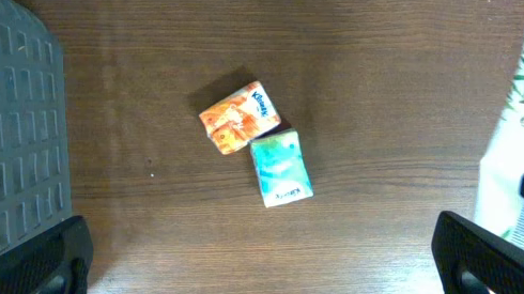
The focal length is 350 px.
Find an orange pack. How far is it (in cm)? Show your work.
Location: (241, 117)
Opposite edges: (210, 137), (270, 101)
Size in pixels = √((270 - 210)² + (137 - 101)²) = 70 px
True size ≈ 7.4 cm
Depth = focal length × true size / size in pixels = 350 × 7.4 / 70 = 37.0 cm
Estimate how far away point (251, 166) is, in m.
0.399
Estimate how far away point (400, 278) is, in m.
0.408
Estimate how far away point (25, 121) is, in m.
0.304
